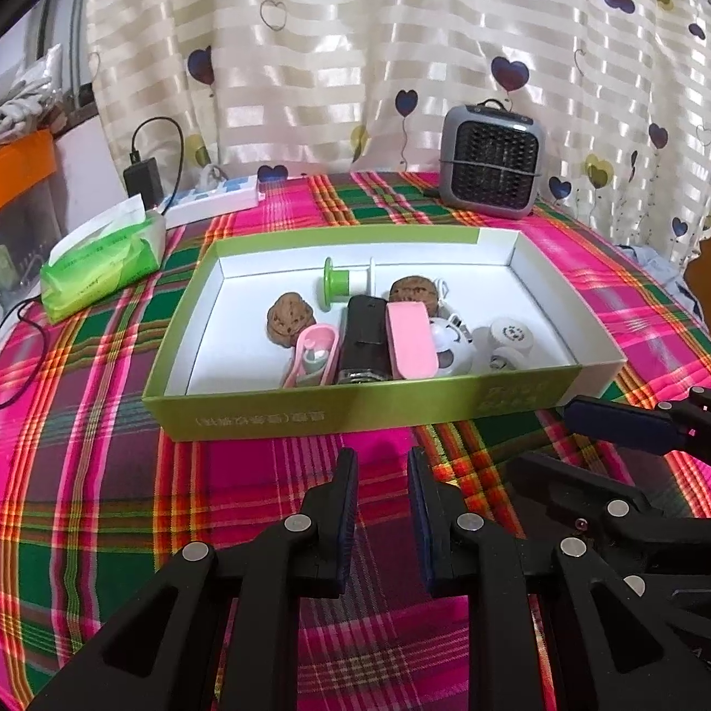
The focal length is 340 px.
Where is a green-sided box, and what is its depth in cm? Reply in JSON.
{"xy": [271, 421], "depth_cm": 13.7}
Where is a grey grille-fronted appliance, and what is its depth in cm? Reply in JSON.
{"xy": [493, 159], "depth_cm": 30.0}
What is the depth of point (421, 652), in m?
0.09
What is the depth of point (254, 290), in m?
0.22
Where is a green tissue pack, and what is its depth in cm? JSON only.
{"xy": [103, 268], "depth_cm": 21.0}
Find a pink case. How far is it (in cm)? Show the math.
Position in the image: (412, 339)
Endpoints: (389, 343), (432, 337)
Apparent size = √((432 − 389)² + (343 − 337)²) = 43 px
Physical size ≈ 1.9 cm
Distance = focal length × physical size / apparent size = 340 × 1.9 / 43 = 15.0 cm
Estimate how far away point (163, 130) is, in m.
0.30
